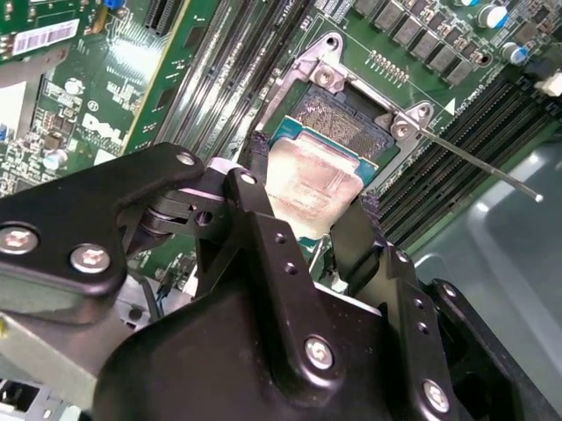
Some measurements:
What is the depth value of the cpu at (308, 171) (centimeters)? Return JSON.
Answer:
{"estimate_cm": 14.1}
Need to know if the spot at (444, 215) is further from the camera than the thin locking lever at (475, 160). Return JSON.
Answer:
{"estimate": true}
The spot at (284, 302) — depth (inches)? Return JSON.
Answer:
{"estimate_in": 2.7}
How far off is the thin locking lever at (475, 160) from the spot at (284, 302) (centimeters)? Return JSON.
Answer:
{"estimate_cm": 10.5}
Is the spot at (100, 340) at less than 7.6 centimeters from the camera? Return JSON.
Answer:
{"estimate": true}
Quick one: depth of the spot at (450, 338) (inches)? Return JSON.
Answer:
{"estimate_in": 4.0}
